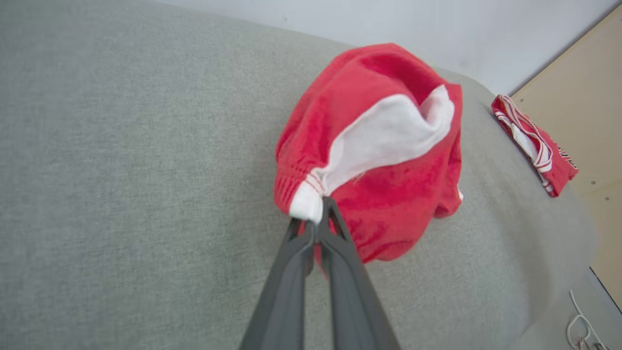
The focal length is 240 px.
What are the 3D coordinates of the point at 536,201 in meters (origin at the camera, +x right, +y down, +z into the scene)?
(0.336, 0.050, 0.345)

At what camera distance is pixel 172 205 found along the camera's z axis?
146 mm

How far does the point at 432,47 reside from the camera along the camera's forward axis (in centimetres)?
82.5

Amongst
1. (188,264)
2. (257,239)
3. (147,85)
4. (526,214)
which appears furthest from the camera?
(526,214)

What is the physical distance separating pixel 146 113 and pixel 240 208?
10.0 centimetres

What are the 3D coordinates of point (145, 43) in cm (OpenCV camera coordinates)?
(-15.3, -11.7, 22.2)

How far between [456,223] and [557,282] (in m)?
0.158

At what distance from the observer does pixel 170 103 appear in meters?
0.188

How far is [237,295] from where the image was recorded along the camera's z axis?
0.450ft

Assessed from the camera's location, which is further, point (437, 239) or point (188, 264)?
point (437, 239)

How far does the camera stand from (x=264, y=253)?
6.03 inches

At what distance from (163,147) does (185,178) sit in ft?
0.093

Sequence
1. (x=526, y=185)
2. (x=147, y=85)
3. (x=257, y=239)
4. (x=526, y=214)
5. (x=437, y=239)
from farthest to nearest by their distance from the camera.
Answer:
(x=526, y=185), (x=526, y=214), (x=437, y=239), (x=147, y=85), (x=257, y=239)

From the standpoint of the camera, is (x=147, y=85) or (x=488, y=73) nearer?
(x=147, y=85)

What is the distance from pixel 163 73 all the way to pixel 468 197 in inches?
13.17

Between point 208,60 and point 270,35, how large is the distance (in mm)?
115

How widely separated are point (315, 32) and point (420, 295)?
2.172ft

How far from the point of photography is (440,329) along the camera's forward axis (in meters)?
0.177

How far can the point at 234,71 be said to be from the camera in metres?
0.241

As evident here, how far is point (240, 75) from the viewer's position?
9.45 inches

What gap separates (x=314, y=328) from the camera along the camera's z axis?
14.7 cm

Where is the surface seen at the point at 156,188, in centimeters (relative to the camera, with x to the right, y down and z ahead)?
(-9.4, 1.3, 14.8)

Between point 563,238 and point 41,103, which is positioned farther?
point 563,238
